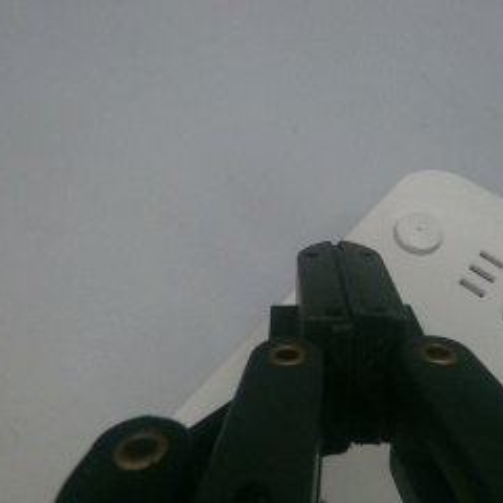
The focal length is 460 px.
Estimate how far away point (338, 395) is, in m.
0.076
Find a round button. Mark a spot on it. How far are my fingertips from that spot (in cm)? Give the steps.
Where the fingertips would meet: at (322, 286), depth ~ 11.2 cm
Round button: at (418, 229), depth ~ 13.6 cm
Ahead = object depth - fingertip depth = 13.6 - 11.2 = 2.4 cm
Right of the fingertips ~ 3.1 cm
Down from the fingertips ~ -1.5 cm
Straight-line distance = sqrt(ahead**2 + right**2 + down**2) = sqrt(2.4**2 + 3.1**2 + (-1.5)**2) = 4.2 cm
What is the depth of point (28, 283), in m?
0.162
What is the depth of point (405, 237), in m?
0.134
